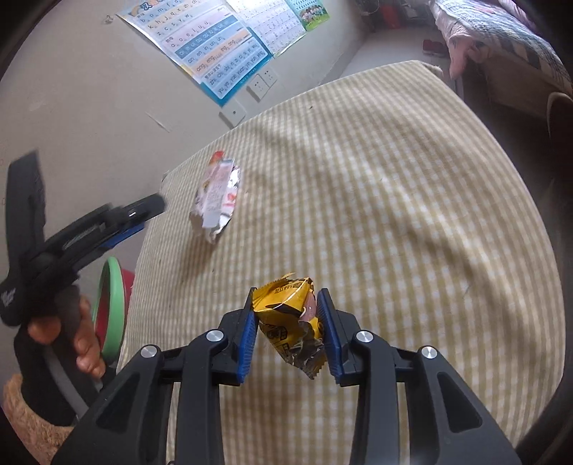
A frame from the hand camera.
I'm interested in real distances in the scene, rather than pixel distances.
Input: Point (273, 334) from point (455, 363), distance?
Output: 110 mm
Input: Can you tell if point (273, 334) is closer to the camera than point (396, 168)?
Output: yes
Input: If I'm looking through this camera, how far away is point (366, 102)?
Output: 208 mm
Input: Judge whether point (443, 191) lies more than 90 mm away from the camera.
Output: yes
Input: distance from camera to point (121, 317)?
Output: 295 mm
